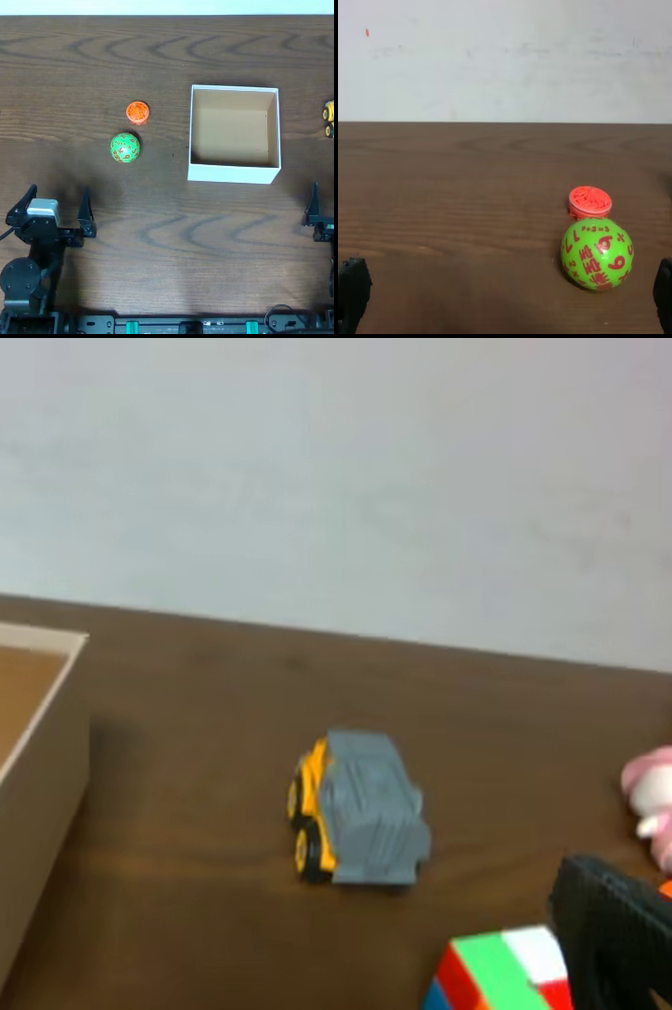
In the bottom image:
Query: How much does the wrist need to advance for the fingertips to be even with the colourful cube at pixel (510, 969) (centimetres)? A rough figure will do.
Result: 10 centimetres
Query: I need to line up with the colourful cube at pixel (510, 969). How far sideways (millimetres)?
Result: right by 100 millimetres
